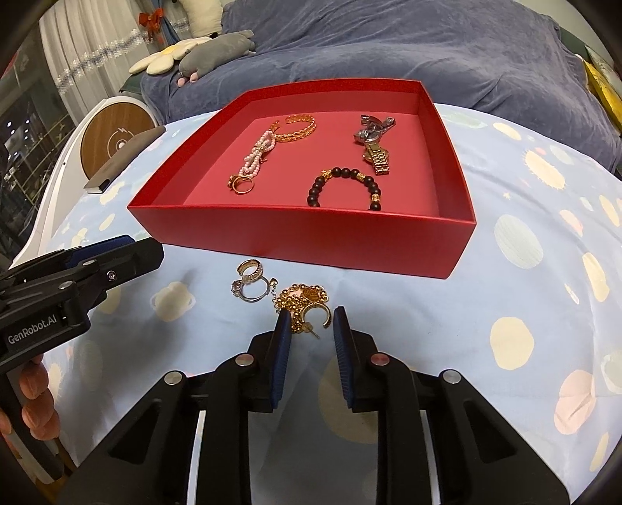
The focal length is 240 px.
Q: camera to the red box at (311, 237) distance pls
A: 12.8 cm
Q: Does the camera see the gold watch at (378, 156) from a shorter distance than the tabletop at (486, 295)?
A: nope
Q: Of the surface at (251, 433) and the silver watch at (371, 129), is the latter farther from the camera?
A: yep
